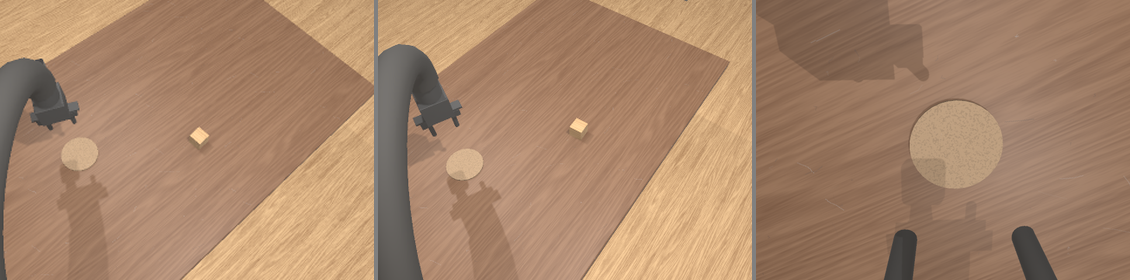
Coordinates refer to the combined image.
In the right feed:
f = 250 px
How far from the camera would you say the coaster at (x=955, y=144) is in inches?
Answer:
About 10.4 inches.
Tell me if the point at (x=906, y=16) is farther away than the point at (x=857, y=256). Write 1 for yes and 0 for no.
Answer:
0
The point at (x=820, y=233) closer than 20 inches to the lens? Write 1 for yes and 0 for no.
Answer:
1
